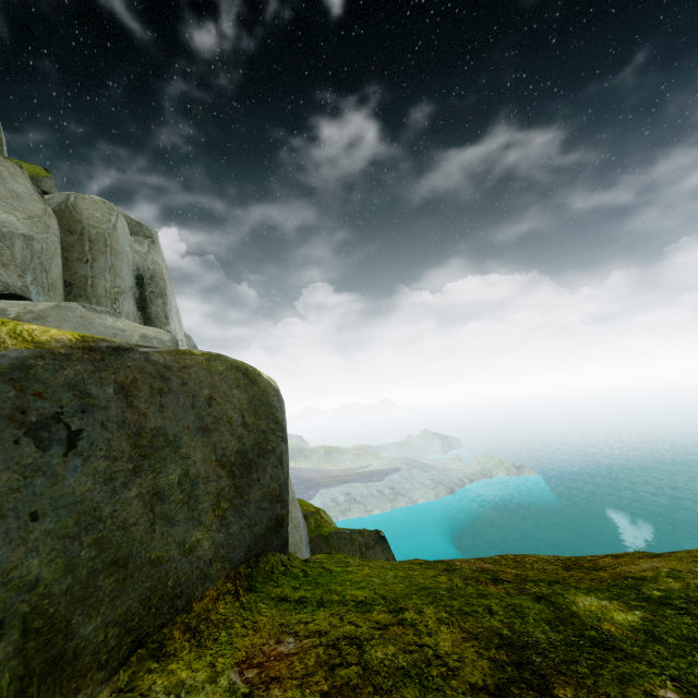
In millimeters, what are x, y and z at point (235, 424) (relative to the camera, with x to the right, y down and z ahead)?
(-592, 394, 1813)

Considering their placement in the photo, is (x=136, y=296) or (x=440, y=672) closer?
(x=440, y=672)

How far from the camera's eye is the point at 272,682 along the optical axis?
3.24 feet

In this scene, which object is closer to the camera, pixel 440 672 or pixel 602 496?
pixel 440 672

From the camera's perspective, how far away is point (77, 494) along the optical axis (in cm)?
115

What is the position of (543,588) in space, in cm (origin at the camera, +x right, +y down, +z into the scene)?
(98, 120, 175)

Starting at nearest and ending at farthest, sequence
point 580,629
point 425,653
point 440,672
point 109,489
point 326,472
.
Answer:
point 440,672 < point 425,653 < point 109,489 < point 580,629 < point 326,472

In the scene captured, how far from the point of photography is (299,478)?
63719 mm

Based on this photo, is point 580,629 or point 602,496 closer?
point 580,629

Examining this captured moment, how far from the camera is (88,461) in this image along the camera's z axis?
1211mm

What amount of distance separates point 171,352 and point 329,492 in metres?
57.3

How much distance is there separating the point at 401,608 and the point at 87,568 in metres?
1.14

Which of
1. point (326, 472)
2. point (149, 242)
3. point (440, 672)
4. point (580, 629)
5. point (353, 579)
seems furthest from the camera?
point (326, 472)

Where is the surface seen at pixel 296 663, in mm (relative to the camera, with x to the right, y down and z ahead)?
(-161, 956, 1061)

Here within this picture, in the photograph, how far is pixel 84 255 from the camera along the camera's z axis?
9797 mm

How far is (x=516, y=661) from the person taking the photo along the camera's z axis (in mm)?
1110

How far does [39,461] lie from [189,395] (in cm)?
61

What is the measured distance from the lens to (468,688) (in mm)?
985

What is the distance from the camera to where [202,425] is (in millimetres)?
1646

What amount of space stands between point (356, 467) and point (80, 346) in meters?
78.4

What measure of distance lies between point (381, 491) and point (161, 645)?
2318 inches

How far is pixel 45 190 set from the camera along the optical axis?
14922mm

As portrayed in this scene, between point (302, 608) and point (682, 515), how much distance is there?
294ft
